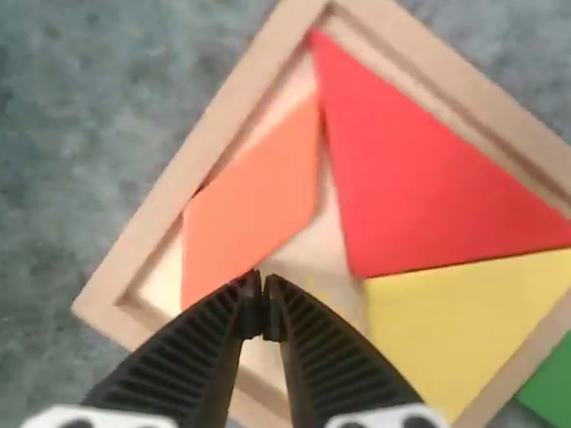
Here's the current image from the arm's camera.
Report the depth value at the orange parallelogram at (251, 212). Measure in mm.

roughly 124 mm

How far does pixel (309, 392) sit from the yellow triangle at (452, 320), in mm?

roughly 60 mm

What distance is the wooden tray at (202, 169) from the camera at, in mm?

roughly 121 mm

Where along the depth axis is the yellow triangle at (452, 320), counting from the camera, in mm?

roughly 125 mm

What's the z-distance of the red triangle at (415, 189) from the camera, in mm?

roughly 120 mm

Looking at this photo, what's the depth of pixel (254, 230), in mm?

roughly 125 mm

